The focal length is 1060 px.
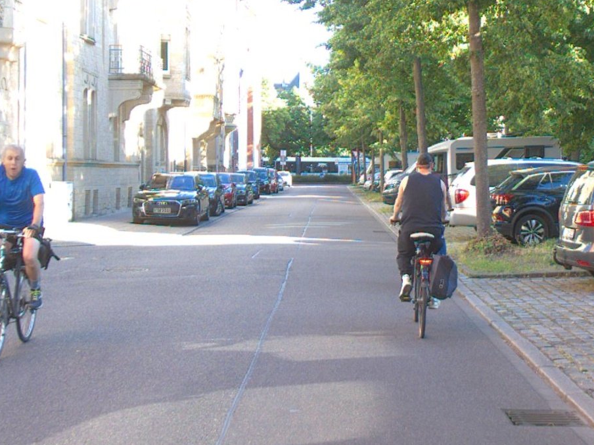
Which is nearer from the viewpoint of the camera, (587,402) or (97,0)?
(587,402)

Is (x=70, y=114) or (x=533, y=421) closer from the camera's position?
(x=533, y=421)

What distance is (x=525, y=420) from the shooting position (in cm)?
685

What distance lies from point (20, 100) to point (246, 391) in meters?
20.8

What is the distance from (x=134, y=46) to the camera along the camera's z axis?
40515mm

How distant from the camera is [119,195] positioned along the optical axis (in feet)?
124

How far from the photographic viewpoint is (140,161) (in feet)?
136

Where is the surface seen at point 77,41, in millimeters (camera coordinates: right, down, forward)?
(-6500, -5136, 31733)

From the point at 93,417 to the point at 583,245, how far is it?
851cm

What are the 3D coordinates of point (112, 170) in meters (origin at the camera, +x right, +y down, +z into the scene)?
(-6.29, -1.71, 36.48)

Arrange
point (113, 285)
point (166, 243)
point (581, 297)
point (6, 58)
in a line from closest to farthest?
point (581, 297), point (113, 285), point (166, 243), point (6, 58)

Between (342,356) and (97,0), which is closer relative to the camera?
(342,356)

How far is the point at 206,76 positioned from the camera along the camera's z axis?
57306 millimetres

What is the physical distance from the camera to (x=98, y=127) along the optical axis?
113 feet

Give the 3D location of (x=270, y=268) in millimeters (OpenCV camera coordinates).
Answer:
(-399, 666, 16133)

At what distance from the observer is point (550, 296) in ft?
42.2

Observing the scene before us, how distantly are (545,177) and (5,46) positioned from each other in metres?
12.8

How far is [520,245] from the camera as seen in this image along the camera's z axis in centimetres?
1877

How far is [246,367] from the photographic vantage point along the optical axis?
334 inches

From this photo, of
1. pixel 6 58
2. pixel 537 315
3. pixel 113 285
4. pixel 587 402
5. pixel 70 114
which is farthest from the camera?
pixel 70 114

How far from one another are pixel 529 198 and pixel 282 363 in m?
13.4

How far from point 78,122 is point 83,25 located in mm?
3394

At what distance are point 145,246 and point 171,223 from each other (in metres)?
8.12
